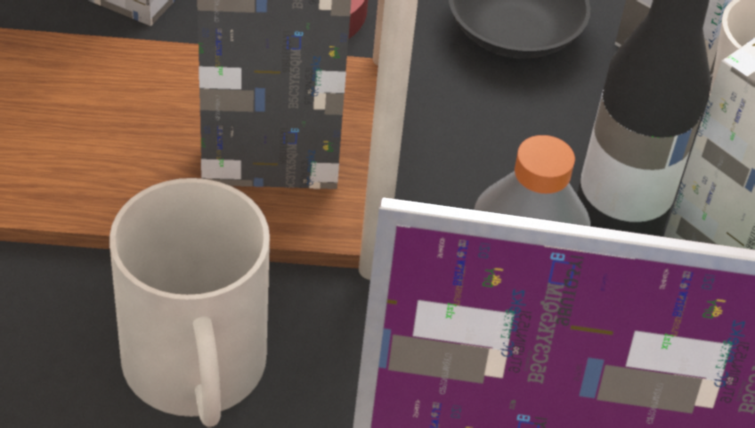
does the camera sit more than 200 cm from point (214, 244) nope
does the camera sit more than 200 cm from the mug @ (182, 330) nope
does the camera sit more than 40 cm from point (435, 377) yep
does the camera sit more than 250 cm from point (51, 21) nope
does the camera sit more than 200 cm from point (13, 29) nope
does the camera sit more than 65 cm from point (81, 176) yep
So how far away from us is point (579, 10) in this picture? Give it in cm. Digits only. 110
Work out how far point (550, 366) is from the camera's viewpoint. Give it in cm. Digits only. 75
